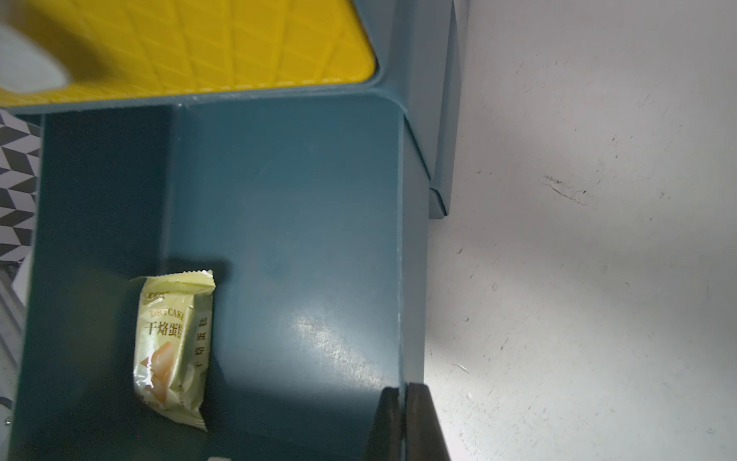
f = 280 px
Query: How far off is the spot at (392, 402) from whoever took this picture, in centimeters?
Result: 8.2
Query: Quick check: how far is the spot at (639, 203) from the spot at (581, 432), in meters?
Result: 0.144
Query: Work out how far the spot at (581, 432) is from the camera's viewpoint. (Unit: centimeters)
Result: 17.7
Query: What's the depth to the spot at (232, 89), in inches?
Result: 2.7
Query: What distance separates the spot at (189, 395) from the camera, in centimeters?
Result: 16.5
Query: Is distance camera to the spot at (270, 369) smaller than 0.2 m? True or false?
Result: True.
